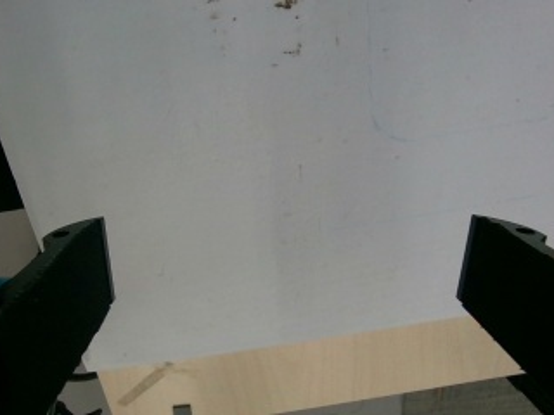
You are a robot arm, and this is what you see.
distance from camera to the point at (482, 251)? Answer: 0.098 m
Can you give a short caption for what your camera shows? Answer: Two open gripper fingers above a pale, marked surface with a light wooden strip along its edge.
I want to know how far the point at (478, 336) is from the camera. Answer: 0.443 m
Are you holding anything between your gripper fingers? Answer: No, nothing.
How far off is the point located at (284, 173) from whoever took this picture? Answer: 0.325 m
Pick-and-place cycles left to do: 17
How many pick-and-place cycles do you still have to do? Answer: I still have 17 pick-and-place cycles to do.
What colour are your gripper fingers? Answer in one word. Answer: Black
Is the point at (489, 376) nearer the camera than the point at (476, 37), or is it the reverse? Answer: the point at (476, 37)
